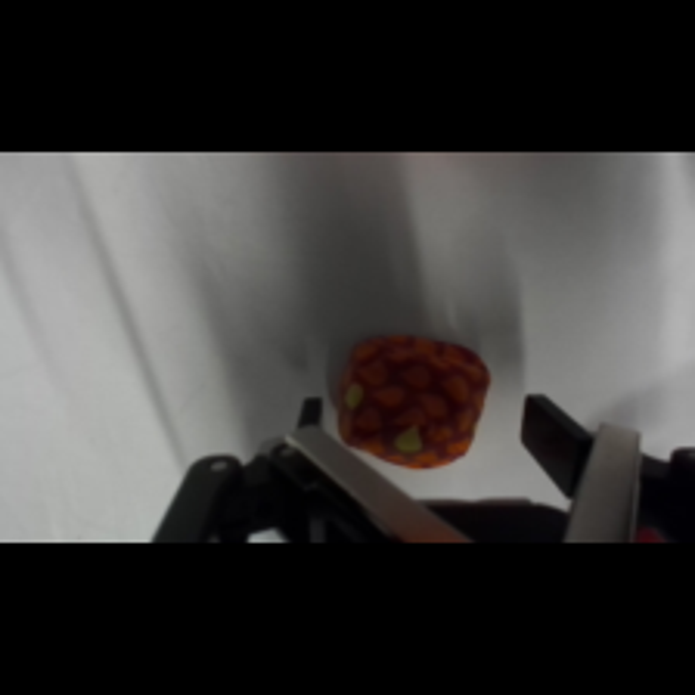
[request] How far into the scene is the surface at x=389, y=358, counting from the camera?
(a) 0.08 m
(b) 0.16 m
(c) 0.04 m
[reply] b
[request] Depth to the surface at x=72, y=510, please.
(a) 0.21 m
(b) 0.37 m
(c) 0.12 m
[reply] a
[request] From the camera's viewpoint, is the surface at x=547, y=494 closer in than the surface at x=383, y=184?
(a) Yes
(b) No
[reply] b
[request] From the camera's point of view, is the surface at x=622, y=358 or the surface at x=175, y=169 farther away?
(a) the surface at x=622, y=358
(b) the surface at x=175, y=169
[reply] a
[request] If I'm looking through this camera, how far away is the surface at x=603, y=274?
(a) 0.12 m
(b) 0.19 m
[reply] b
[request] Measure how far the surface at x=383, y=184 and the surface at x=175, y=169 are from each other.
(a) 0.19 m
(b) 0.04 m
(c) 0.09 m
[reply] c
